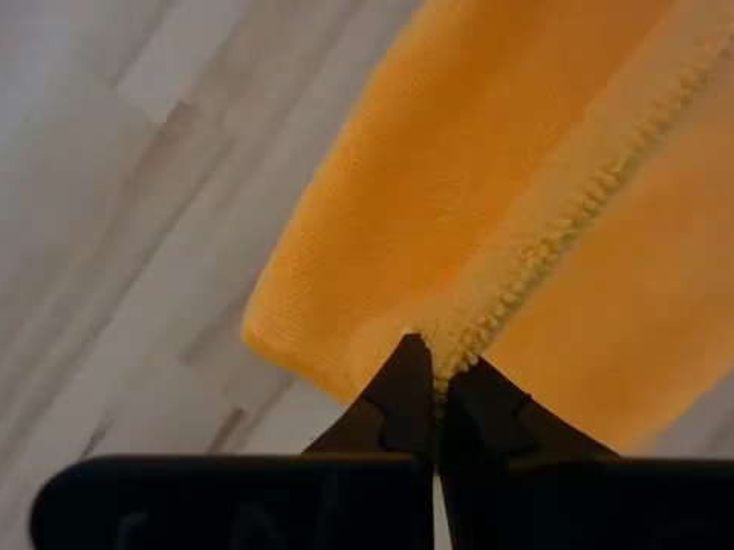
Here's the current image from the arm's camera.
(1) Length of the straight line joining the surface at (545, 103) and the surface at (121, 152)? Reply in plain English.
Solution: The 3D distance between the surface at (545, 103) and the surface at (121, 152) comes to 14.7 centimetres.
(2) Please determine how far apart the surface at (8, 393) and the surface at (704, 211) are. Reply in plain English.
Solution: Between the surface at (8, 393) and the surface at (704, 211), the distance is 26.1 centimetres.
(3) Is the surface at (664, 211) out past 10 centimetres from the camera?
Solution: yes
